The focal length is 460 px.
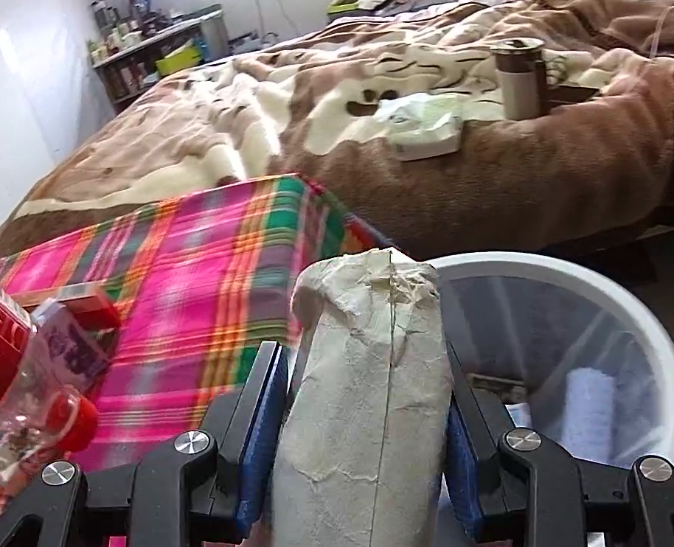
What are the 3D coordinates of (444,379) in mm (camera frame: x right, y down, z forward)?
(22, 22, 91)

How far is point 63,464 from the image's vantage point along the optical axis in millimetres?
69

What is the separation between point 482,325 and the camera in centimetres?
34.8

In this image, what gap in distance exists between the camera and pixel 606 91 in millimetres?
638

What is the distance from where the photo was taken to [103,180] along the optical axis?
2.728ft

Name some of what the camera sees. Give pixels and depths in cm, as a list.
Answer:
- crumpled paper cup (363, 432): 8.3 cm
- white bin (644, 318): 23.4 cm

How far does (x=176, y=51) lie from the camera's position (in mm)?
2158

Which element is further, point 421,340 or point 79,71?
point 79,71

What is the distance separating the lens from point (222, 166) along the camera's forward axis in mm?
722

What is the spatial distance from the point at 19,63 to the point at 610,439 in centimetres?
233.6

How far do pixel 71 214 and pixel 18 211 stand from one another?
19.7cm

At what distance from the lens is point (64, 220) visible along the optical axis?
72.6 cm

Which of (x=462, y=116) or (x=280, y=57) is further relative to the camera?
(x=280, y=57)

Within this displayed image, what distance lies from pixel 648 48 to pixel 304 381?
103.5 centimetres

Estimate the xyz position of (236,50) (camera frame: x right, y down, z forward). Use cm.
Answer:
(-60.6, -131.0, 241.5)

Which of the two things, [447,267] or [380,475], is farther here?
[447,267]

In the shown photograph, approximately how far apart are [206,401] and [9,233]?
753 millimetres

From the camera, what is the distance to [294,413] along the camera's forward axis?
0.292 feet
